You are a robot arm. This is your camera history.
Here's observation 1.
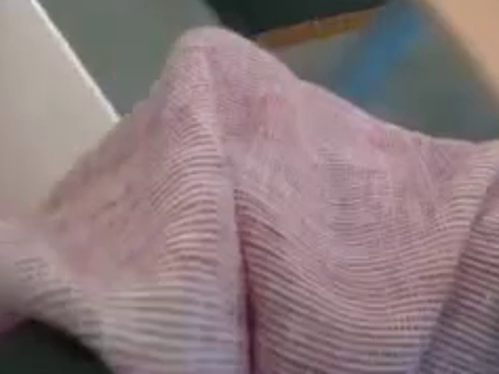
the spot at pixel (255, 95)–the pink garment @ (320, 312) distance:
4.0 cm.
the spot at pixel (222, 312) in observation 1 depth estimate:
7.9 cm.
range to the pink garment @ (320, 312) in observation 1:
8.9 cm.
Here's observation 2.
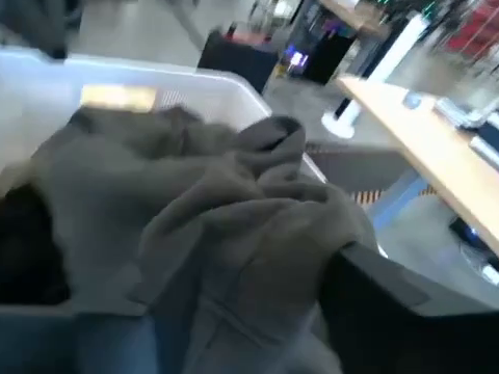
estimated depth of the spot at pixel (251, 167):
12.2 cm.
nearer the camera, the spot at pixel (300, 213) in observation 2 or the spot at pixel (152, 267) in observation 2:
The spot at pixel (152, 267) in observation 2.
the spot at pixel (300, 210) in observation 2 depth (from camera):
9.7 cm.
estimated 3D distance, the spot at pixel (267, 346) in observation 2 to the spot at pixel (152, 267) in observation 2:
4.7 cm.
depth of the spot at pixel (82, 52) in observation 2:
191.7 cm.
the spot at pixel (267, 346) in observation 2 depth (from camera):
9.7 cm.
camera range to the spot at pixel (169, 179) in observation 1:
9.0 cm.
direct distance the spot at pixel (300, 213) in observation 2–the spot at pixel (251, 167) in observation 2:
3.3 cm.
